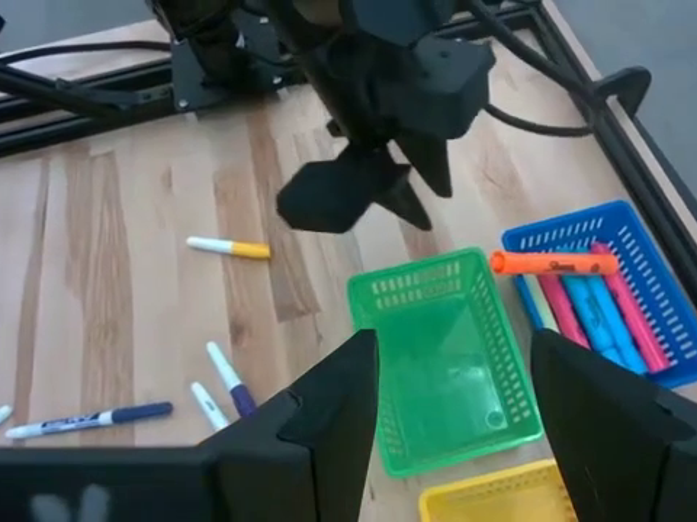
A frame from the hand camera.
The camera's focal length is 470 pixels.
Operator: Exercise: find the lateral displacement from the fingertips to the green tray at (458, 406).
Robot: right: 2.9 cm
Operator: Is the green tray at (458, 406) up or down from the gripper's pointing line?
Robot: down
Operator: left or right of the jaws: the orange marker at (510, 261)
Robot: right
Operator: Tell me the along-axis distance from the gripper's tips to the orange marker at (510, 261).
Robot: about 23.7 cm
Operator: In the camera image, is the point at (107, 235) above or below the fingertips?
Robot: above
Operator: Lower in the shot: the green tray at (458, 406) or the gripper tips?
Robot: the green tray at (458, 406)
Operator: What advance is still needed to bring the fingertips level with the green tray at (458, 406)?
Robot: about 22.3 cm
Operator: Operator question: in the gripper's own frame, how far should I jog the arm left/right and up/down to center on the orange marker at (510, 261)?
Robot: right: 6.5 cm and down: 6.8 cm
